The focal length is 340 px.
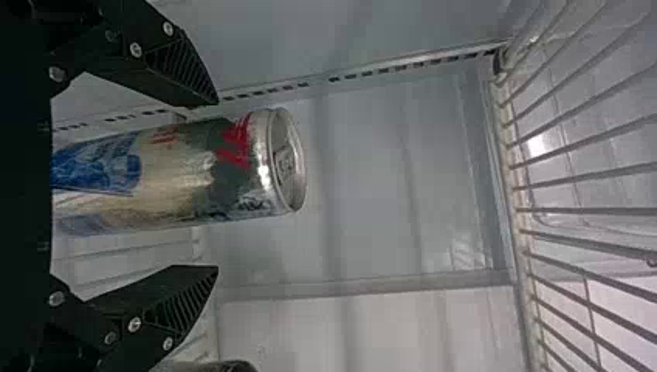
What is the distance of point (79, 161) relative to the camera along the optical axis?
0.161m

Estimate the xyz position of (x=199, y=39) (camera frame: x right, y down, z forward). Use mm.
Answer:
(-85, -92, 211)

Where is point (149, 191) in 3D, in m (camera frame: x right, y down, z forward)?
(-0.084, 0.003, 0.153)

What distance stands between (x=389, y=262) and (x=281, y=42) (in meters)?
0.202

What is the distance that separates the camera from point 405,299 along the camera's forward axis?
28.6cm

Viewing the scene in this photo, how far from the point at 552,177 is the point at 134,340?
23.4 centimetres

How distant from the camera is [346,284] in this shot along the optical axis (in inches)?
12.21

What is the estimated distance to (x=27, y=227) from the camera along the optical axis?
0.074 m

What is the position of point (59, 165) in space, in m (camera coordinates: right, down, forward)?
(-0.135, -0.010, 0.164)

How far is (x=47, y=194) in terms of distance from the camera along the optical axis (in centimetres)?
7.9

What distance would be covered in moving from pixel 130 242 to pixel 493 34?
30.3 centimetres

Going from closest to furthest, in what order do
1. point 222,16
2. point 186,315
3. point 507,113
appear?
point 186,315 → point 222,16 → point 507,113

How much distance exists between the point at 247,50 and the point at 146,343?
188 mm

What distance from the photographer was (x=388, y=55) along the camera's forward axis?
26.2cm

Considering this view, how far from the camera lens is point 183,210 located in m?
0.157

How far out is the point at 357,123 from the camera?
312mm

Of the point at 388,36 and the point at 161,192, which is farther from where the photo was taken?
the point at 388,36

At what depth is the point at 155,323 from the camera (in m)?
0.120

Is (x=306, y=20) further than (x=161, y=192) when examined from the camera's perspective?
Yes

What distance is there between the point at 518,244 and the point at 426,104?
0.454ft

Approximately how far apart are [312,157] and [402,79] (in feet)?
0.352

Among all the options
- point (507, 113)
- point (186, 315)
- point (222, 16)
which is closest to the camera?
point (186, 315)

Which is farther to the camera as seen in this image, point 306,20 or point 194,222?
point 306,20
